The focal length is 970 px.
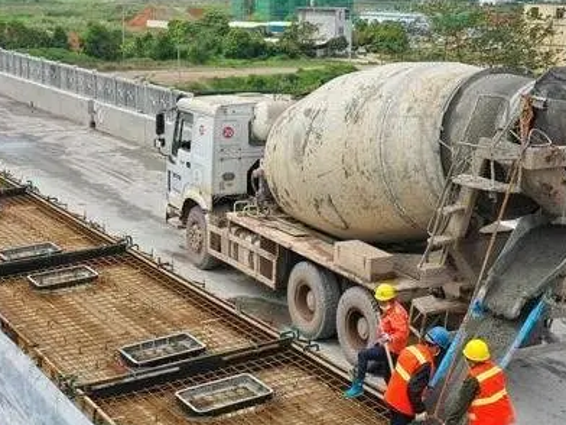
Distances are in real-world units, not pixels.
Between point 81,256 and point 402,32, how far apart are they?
2647 inches

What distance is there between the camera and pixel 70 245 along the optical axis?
13.6 metres

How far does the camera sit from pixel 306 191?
12032mm

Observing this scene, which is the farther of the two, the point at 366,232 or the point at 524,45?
the point at 524,45

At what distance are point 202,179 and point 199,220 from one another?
0.71m

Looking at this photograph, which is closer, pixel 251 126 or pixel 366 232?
pixel 366 232

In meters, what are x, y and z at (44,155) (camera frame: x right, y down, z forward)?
(-5.87, -1.39, 24.18)

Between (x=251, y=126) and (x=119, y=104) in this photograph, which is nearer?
(x=251, y=126)

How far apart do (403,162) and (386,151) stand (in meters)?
0.28

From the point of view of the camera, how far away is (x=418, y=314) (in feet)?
34.1

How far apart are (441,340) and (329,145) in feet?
12.4

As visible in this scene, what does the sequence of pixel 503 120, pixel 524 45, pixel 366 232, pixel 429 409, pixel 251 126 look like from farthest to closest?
pixel 524 45, pixel 251 126, pixel 366 232, pixel 503 120, pixel 429 409

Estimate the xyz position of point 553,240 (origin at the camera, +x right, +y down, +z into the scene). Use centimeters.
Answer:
(266, 28, 956)

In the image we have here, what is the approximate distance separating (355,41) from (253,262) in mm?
67238

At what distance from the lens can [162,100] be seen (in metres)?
24.6

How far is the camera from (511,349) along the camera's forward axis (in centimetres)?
909

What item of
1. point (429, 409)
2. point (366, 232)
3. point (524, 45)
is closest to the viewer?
point (429, 409)

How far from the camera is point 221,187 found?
14.2 m

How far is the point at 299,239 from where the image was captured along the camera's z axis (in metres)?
12.2

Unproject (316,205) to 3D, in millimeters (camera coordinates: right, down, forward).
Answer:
(416, -75, 11962)

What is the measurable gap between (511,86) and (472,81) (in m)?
0.44

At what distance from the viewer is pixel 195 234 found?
48.9 feet

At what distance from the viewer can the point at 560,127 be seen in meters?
9.13
